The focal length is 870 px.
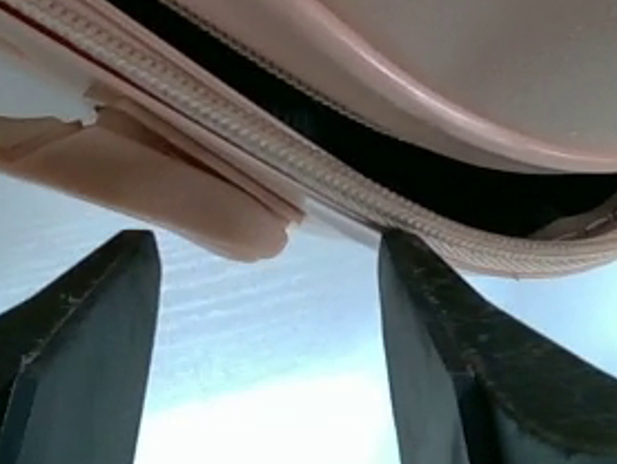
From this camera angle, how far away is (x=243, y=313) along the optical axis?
0.828 feet

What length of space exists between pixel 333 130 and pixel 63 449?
0.227ft

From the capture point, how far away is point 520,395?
80mm

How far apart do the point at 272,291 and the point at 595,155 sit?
128mm

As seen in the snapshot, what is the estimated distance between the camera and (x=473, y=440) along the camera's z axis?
75 mm

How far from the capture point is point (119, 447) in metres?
0.123

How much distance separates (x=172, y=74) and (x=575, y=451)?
0.091 meters

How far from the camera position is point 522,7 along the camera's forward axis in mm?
119

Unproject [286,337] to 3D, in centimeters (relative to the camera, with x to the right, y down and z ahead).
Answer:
(-0.7, 3.1, 26.0)

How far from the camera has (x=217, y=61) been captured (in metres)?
0.130

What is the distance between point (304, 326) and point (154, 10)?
15.5cm

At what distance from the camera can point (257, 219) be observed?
0.526ft

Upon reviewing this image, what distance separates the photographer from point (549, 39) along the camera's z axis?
0.124 metres

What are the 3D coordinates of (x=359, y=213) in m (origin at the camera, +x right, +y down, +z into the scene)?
(0.009, -0.003, 0.149)

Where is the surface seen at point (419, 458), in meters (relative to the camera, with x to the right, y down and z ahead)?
(0.013, 0.027, 0.107)

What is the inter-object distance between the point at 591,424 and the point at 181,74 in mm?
79

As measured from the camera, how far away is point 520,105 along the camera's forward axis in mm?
136
